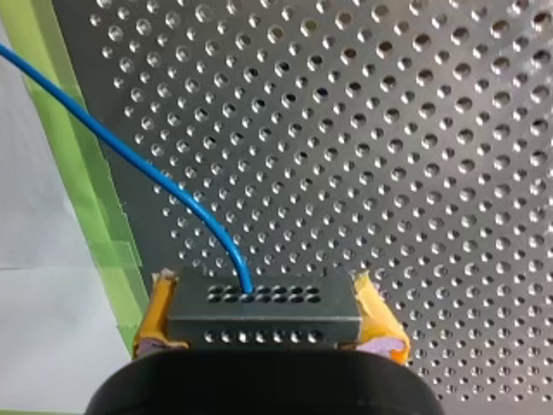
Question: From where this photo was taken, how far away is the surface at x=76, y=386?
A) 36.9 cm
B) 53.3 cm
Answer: B) 53.3 cm

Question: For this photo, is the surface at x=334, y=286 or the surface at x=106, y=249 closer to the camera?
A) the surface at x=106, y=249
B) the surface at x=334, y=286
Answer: B) the surface at x=334, y=286

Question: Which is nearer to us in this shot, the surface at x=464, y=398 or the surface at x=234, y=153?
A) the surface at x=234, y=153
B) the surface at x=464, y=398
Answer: A) the surface at x=234, y=153

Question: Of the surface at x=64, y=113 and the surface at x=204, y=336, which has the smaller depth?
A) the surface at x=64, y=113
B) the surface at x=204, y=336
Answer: B) the surface at x=204, y=336

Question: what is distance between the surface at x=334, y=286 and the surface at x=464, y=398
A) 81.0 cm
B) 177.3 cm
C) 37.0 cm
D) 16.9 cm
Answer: C) 37.0 cm

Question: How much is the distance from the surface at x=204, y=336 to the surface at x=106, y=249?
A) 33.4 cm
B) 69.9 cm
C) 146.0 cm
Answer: A) 33.4 cm

